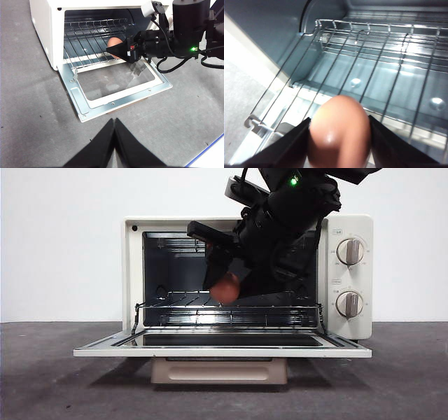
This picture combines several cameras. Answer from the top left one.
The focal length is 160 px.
If I want the fingers aimed exactly at the egg seen at (114,42), how do I shift them without going forward in centimetres? Digits only. Positive means right and down.
Answer: (-0.2, -2.5)
How much reach is still needed along the approach axis to get level with the egg seen at (114,42) in centimetres? Digits only.
Answer: 35.4
